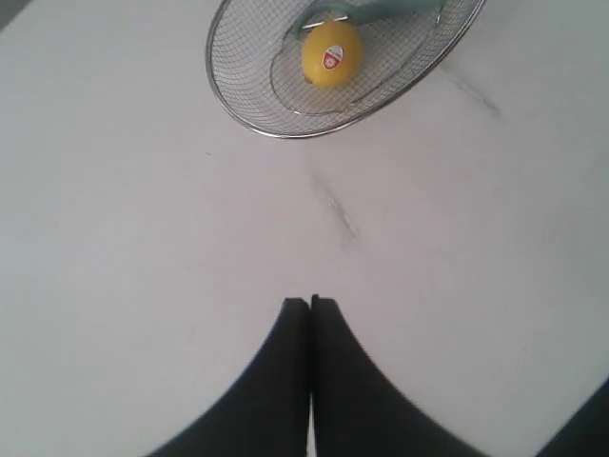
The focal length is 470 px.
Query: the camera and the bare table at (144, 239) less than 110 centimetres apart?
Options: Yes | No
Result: Yes
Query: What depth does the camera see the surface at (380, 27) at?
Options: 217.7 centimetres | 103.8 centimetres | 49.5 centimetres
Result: 49.5 centimetres
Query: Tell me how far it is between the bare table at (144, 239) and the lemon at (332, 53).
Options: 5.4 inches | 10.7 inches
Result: 10.7 inches
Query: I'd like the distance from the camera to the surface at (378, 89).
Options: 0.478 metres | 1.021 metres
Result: 0.478 metres
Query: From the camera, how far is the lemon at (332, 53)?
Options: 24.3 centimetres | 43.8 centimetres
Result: 43.8 centimetres
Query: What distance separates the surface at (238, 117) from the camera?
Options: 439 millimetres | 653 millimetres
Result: 439 millimetres
